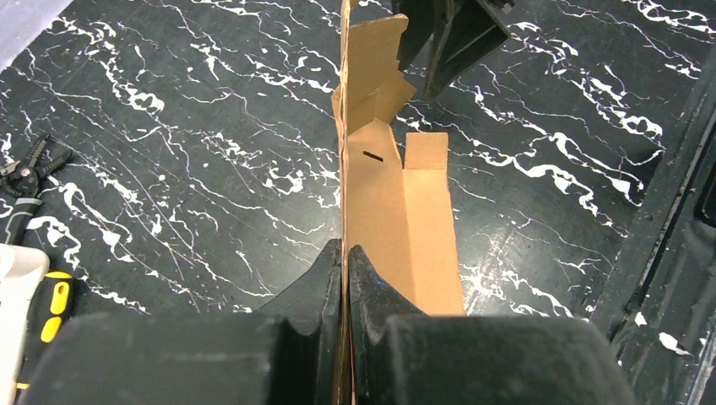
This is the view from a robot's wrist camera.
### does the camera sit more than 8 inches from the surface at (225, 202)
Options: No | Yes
Yes

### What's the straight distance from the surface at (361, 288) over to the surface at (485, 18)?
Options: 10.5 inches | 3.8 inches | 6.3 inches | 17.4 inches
10.5 inches

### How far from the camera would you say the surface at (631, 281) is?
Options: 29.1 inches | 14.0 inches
14.0 inches

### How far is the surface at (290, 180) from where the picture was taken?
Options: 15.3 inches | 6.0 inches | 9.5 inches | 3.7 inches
15.3 inches

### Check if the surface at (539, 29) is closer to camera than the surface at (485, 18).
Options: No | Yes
No

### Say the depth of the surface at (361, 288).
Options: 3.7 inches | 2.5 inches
3.7 inches

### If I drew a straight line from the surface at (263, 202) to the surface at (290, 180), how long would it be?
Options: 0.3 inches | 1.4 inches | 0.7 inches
1.4 inches

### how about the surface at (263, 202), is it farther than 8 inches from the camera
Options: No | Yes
Yes

